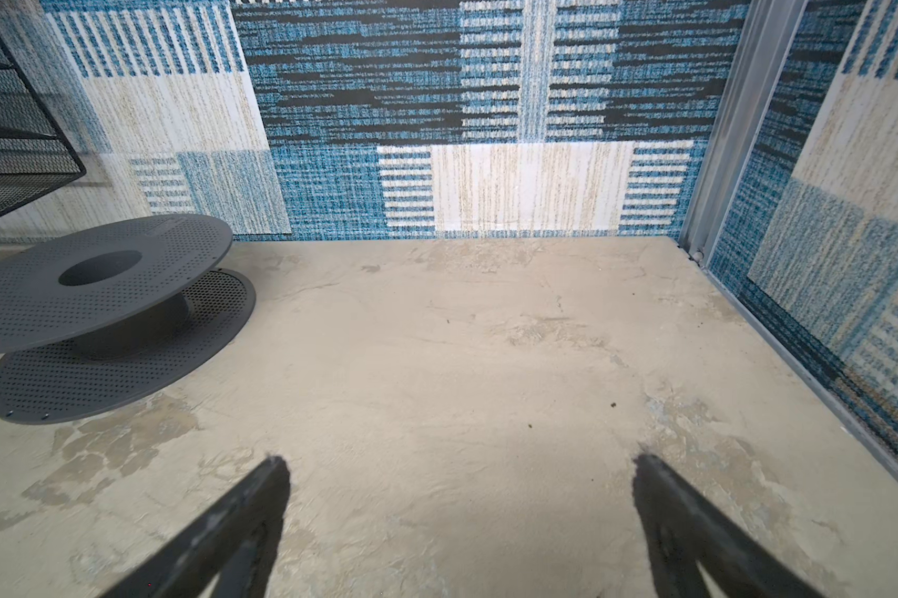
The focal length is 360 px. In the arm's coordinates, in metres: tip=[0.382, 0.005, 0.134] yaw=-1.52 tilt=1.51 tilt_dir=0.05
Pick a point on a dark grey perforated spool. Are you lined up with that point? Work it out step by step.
Dark grey perforated spool: pixel (44, 384)
Going straight down, the gripper lands: below the picture
Offset right in the picture ≈ -0.333 m
Offset up in the picture ≈ 0.152 m
Picture right, in the arm's axes = (cos(yaw), sin(yaw)) = (cos(-1.52), sin(-1.52)) = (0.051, -0.999)
Picture up, in the arm's axes = (-sin(yaw), cos(yaw)) = (0.999, 0.051)
Move = offset right * picture right + offset up * picture up = -0.333 * (0.051, -0.999) + 0.152 * (0.999, 0.051) = (0.135, 0.340) m
Target = tip + move = (0.382, 0.005) + (0.135, 0.340) = (0.517, 0.345) m
Length of the move = sqrt(0.135^2 + 0.340^2) = 0.366 m
Lined up (within 0.02 m)? 0.366 >= 0.02, so no
